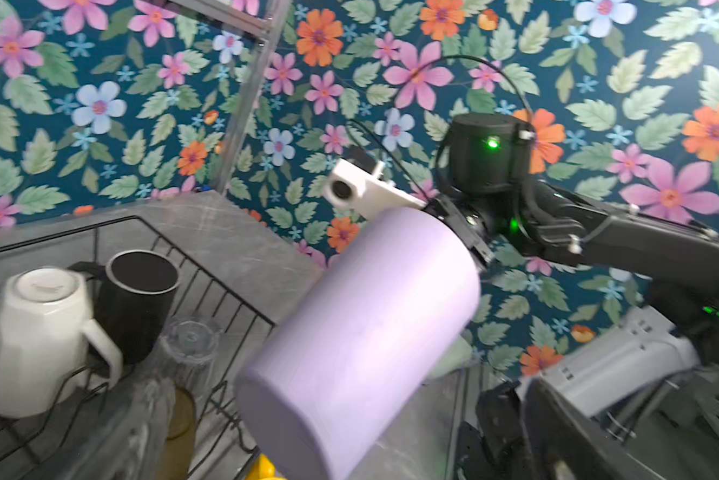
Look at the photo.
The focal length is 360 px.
From the camera's view, relative to the black mug @ (137, 278), the lilac tumbler is on the right.
Compared with the jaws, the white mug @ (39, 325) is further to the left in the image.
the white mug @ (39, 325) is the destination; in depth from the camera, the lilac tumbler goes farther
Pushing the black mug @ (137, 278) to the lilac tumbler moves it, in depth from the camera, closer
